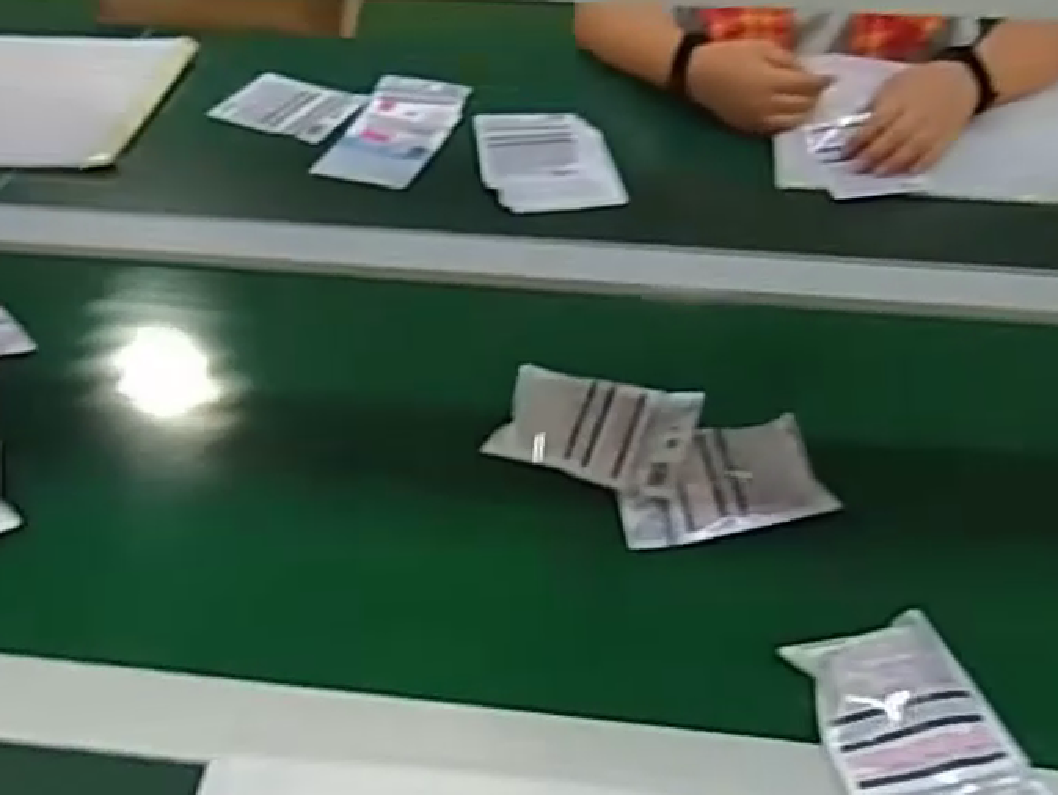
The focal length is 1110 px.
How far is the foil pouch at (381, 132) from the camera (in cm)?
111.3
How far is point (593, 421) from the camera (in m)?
0.771
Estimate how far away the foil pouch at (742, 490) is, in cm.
74.3
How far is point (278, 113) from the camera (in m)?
1.149
